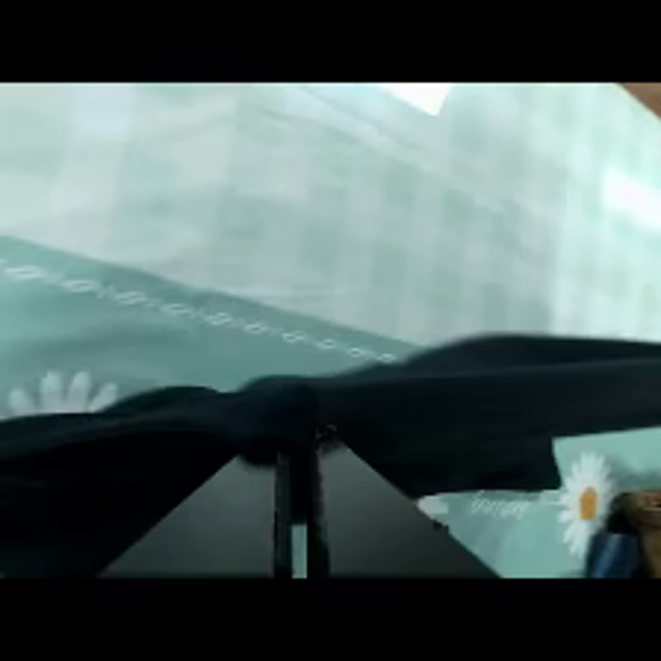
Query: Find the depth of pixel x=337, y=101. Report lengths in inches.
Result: 23.1 in
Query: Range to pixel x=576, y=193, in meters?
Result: 0.806 m
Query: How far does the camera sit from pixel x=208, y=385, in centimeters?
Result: 50.5 cm
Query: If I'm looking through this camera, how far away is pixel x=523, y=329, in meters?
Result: 0.743 m
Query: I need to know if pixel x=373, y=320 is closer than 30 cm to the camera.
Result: no
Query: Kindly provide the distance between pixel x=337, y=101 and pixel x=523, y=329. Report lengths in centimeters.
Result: 31.5 cm
